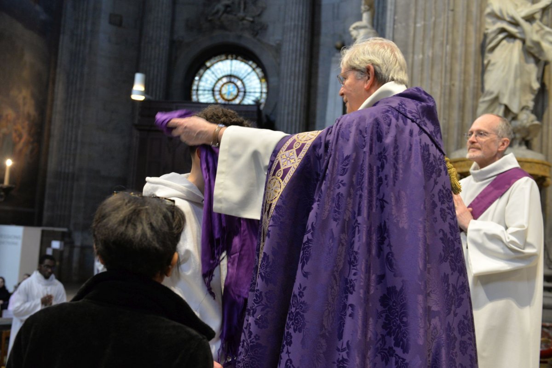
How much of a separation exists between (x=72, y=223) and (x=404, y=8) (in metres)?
12.2

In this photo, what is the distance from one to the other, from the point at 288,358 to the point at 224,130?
842 millimetres

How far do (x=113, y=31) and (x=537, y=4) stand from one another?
13809 millimetres

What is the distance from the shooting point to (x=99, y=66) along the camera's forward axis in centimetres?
1680

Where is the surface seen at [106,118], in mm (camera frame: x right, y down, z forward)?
(-4789, -1850, 16953)

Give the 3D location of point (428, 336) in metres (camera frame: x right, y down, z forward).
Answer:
(0.45, 0.45, 1.78)

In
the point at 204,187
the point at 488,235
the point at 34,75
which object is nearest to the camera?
the point at 204,187

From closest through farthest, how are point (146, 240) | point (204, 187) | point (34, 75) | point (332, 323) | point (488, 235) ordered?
1. point (146, 240)
2. point (332, 323)
3. point (204, 187)
4. point (488, 235)
5. point (34, 75)

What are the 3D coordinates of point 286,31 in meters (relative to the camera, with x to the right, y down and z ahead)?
(0.29, -4.11, 16.11)

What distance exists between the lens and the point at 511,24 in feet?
18.2

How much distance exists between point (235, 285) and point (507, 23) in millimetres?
4515

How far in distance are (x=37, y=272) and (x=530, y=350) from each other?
685 centimetres

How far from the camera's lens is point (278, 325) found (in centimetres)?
188

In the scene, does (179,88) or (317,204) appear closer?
(317,204)

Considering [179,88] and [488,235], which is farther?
[179,88]

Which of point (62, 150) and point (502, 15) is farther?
point (62, 150)

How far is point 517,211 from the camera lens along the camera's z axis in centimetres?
317

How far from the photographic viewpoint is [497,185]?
3.36 metres

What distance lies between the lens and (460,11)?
6.11 m

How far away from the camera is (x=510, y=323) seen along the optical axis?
3.12 m

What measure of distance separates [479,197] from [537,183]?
2.22m

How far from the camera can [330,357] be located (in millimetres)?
1777

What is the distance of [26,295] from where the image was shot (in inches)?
309
